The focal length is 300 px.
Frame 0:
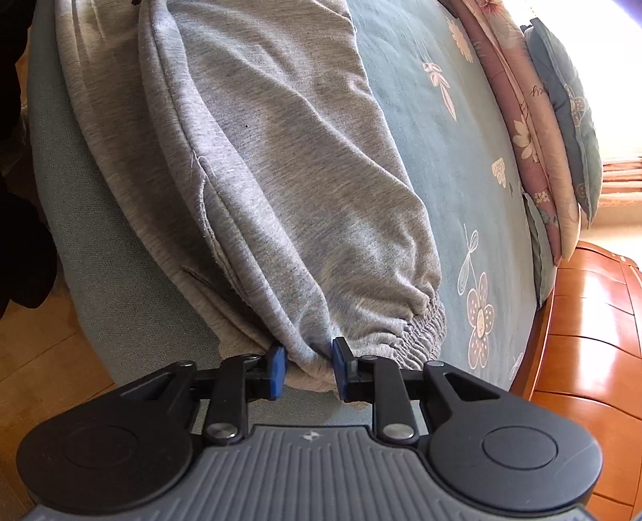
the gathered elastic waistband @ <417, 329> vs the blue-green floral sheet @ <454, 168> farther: the blue-green floral sheet
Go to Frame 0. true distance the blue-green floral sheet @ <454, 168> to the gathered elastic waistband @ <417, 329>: 291 mm
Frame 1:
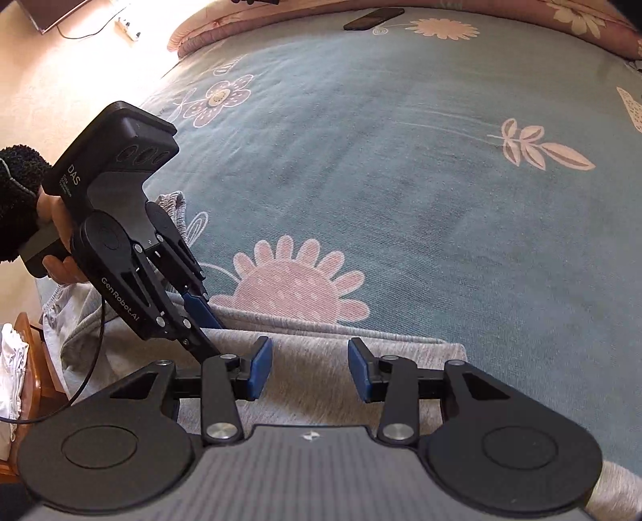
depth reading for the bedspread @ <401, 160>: 273 mm
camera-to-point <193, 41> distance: 879 mm
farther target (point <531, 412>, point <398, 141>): point <398, 141>
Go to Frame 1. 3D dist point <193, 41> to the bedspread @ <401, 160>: 1205 mm
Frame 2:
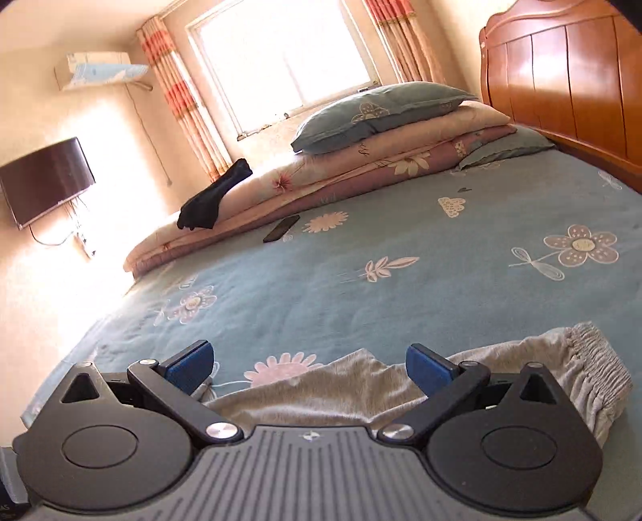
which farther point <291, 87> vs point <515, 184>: point <291, 87>
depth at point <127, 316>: 964 mm
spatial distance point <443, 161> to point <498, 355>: 863 mm
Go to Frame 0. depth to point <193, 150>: 112 mm
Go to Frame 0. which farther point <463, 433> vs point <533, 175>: point <533, 175>
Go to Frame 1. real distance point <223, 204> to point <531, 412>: 337 mm
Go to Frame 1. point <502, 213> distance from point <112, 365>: 412 mm
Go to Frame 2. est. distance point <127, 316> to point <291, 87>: 2352 mm
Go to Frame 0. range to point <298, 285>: 146 mm
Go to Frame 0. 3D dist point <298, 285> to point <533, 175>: 1017 mm
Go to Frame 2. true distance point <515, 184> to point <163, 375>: 875 mm
